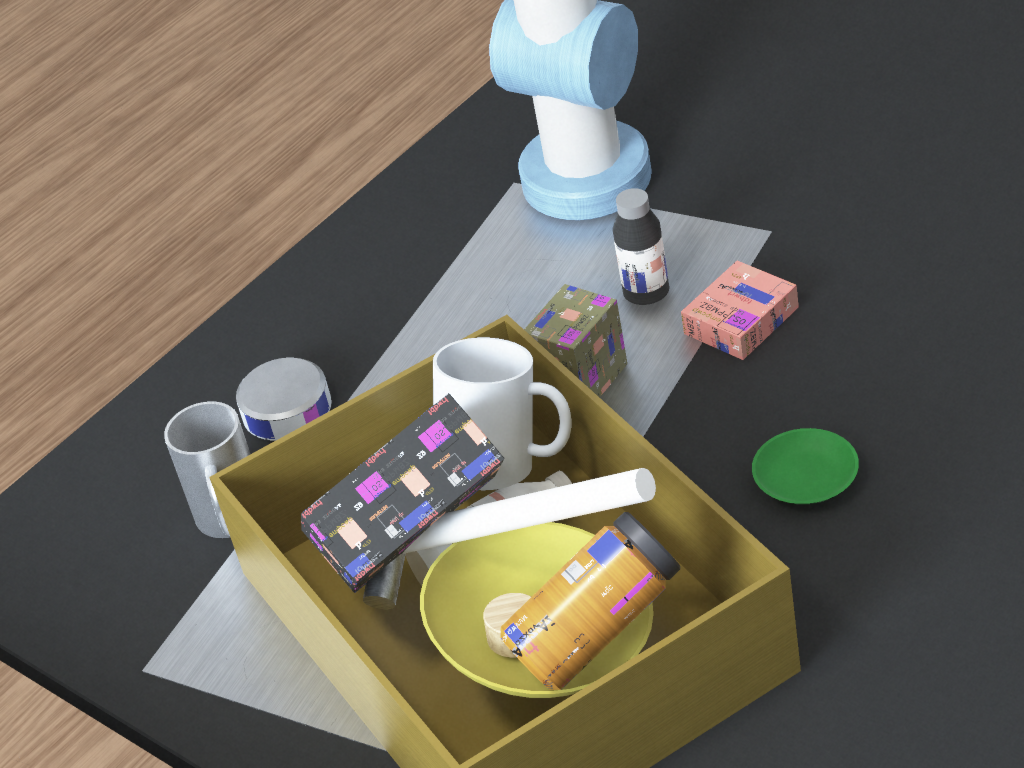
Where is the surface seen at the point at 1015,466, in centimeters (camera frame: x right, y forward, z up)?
(42.8, 187.5, -7.0)

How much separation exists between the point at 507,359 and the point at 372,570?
264mm

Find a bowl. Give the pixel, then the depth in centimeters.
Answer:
(805, 466), 190.9 centimeters

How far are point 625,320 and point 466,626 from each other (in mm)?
455

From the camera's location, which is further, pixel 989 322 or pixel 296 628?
pixel 989 322

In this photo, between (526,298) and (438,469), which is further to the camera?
(526,298)

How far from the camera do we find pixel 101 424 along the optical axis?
2.105 meters

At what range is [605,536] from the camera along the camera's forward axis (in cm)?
164.6

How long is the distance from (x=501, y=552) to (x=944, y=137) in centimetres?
73.5

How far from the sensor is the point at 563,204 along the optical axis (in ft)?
7.224

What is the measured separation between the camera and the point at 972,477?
6.147ft

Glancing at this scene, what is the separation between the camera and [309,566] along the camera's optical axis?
191.6 centimetres

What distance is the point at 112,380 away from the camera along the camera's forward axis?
344.8 cm

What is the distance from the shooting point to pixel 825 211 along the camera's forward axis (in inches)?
85.30

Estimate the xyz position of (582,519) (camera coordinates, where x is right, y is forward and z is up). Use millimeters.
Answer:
(61, 1905, -117)

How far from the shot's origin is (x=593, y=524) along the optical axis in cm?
189.8

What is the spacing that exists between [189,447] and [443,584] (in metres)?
0.331

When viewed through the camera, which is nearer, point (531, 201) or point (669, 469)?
point (669, 469)
